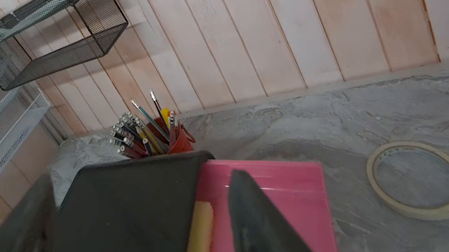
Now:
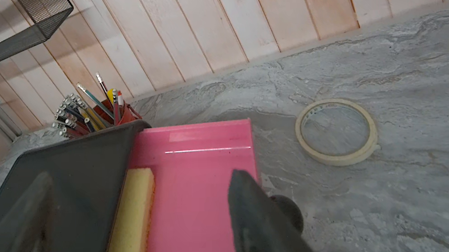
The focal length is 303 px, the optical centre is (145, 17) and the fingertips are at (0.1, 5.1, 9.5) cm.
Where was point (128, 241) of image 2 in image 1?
out of view
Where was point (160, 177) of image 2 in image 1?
[220, 211]
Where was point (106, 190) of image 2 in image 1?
[175, 222]
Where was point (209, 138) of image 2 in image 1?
[274, 177]
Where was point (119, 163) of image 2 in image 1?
[186, 195]
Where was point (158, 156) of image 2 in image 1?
[219, 189]
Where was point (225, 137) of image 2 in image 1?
[292, 178]
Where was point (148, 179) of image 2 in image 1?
[209, 212]
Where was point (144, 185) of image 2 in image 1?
[206, 219]
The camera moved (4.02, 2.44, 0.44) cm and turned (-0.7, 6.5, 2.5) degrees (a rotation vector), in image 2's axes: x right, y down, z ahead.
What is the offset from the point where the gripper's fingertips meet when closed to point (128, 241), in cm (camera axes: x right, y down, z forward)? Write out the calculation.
In image 1: out of view, so can't triangulate
Estimated depth ≈ 25.6 cm
Right of the camera ≈ -1.4 cm
Down from the camera ≈ 17.7 cm
From the fingertips = (right, down, depth) - fingertips = (-1.4, 17.7, 25.6) - (0.1, 5.1, 9.5) = (-1.5, 12.6, 16.1) cm
Between the fingers? no
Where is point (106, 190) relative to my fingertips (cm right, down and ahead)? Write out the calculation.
In image 1: (175, 222)
Lens distortion: small
With the camera's turn undone = (175, 222) rotated by (0.7, -6.5, -2.5) degrees = (149, 215)
Shift in x = 149 - 106 = 43 px
Pixels from centre = 149 - 145 = 4 px
Depth = (focal length · move right - pixels from centre · move ahead) / shift = (303 · 4.02 - 4 · 0.44) / 43 = (1218.06 - 1.76) / 43 = 1216.3 / 43 = 28.3 cm
Right of the camera ≈ -3.6 cm
Down from the camera ≈ 15.0 cm
From the fingertips = (right, down, depth) - fingertips = (-3.6, 15.0, 28.3) - (0.1, 5.1, 9.5) = (-3.7, 9.9, 18.8) cm
Between the fingers? no
